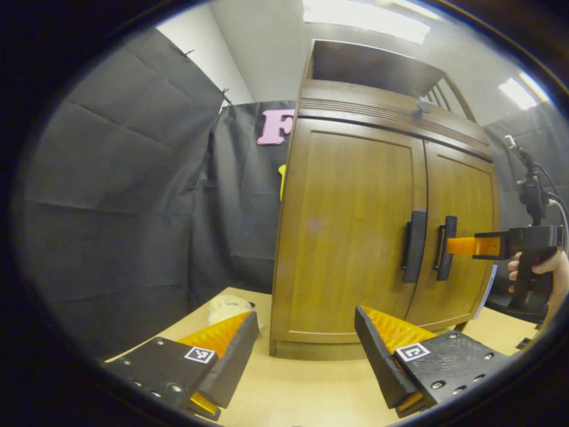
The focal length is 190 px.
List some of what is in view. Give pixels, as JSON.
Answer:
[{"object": "counter", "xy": [300, 385]}]

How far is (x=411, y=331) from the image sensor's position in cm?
7.4

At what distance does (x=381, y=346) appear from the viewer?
68 mm

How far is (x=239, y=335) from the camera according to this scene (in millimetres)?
95

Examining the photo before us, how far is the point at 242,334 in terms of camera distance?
9.8cm
